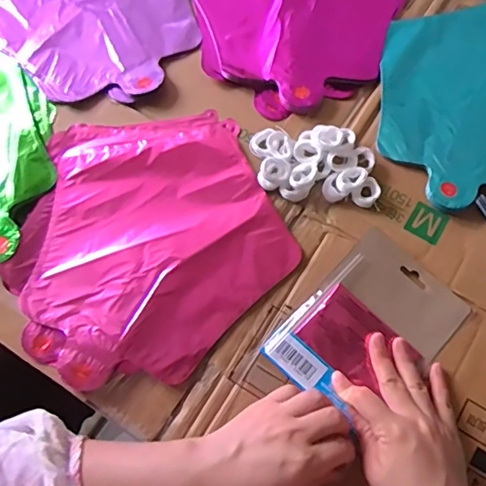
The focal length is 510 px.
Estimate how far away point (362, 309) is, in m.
0.433
